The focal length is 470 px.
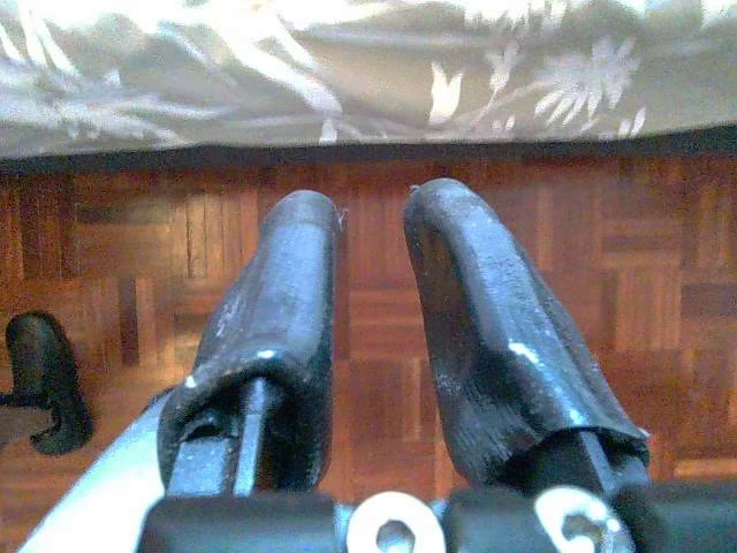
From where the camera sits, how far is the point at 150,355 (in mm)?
695

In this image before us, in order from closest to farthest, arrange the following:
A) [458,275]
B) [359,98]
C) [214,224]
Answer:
[458,275]
[359,98]
[214,224]

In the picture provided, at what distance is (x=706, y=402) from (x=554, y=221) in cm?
41.1

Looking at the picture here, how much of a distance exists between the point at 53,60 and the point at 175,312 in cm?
46.7

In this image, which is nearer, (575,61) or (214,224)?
(575,61)

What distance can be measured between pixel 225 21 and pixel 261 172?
408mm

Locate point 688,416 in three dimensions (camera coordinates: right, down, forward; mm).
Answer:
(527, 242, 769)

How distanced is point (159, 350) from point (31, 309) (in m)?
0.197

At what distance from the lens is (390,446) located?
735 mm

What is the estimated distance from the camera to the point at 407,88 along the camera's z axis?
1.131ft

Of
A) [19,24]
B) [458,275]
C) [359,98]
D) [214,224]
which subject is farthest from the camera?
[214,224]

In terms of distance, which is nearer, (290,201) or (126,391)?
(290,201)

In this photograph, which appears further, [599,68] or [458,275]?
[599,68]

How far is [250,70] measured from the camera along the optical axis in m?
0.300

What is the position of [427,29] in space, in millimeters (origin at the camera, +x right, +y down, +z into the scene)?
(35, -159, 298)

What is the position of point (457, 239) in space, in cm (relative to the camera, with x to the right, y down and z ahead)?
(1.3, -0.5, 7.0)

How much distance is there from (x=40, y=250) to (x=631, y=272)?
2.978ft

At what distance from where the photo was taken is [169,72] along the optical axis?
29.9 cm

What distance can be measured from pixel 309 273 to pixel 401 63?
0.297m

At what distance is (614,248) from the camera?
72.2 centimetres

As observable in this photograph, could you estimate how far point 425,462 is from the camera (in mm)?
742

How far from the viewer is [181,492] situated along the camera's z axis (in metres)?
0.062

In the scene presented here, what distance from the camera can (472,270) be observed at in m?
0.065
